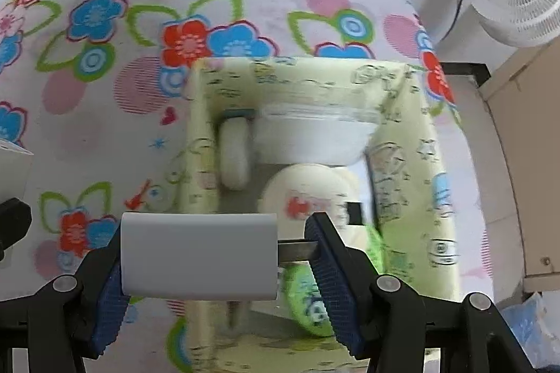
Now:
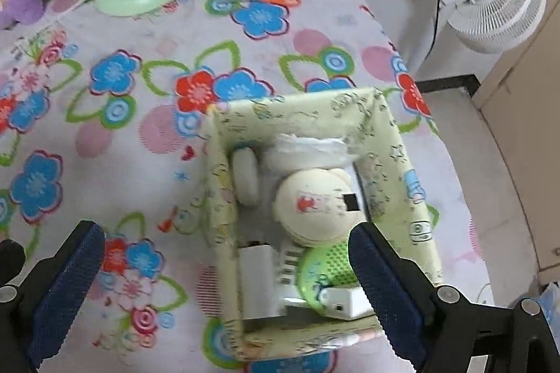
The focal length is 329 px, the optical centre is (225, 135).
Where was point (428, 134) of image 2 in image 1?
[450, 125]
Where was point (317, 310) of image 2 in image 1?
[305, 325]
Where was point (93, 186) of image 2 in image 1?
[57, 147]
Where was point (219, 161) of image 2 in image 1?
[201, 133]
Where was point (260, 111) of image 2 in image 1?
[261, 73]
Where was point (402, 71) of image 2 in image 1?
[427, 48]
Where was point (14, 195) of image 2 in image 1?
out of view
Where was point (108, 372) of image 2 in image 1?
hidden
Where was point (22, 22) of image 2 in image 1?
out of view
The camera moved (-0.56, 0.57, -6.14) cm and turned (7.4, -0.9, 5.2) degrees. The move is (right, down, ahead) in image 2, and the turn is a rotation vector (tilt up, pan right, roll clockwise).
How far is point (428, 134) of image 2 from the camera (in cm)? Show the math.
In image 1: (450, 125)
Lens distortion: too large to triangulate
Depth ≈ 34.6 cm
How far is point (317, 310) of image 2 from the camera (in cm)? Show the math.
In image 1: (305, 325)
Lens distortion: too large to triangulate
Depth ≈ 23.8 cm
